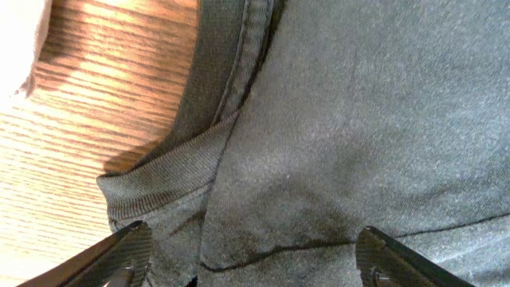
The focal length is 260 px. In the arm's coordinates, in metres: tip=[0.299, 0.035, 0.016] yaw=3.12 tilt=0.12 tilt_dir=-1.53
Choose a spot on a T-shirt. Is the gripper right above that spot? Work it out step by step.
T-shirt: at (339, 135)
Where the gripper would land: (254, 205)
Error right in the image ≈ 0.034 m
Error up in the image ≈ 0.033 m
Image right, in the arm's axes = (cos(yaw), sin(yaw)) = (cos(3.12), sin(3.12)) = (-1.000, 0.022)
Image up, in the arm's axes = (-sin(yaw), cos(yaw)) = (-0.022, -1.000)
Move = error right · image right + error up · image up = 0.034 · (-1.000, 0.022) + 0.033 · (-0.022, -1.000) = (-0.035, -0.032) m
New position = tip + move = (0.299, 0.035) + (-0.035, -0.032) = (0.264, 0.003) m
Length of the move = √((-0.035)² + (-0.032)²) = 0.047 m
Lined up (within 0.02 m)? 0.047 ≥ 0.02, so no
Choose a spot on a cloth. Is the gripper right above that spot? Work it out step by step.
Cloth: at (24, 14)
Where the gripper would land: (254, 205)
Error right in the image ≈ -0.064 m
Error up in the image ≈ 0.073 m
Image right, in the arm's axes = (cos(yaw), sin(yaw)) = (cos(3.12), sin(3.12)) = (-1.000, 0.022)
Image up, in the arm's axes = (-sin(yaw), cos(yaw)) = (-0.022, -1.000)
Move = error right · image right + error up · image up = -0.064 · (-1.000, 0.022) + 0.073 · (-0.022, -1.000) = (0.062, -0.074) m
New position = tip + move = (0.299, 0.035) + (0.062, -0.074) = (0.361, -0.039) m
Length of the move = √(0.062² + (-0.074)²) = 0.097 m
Lined up (within 0.02 m)? 0.097 ≥ 0.02, so no
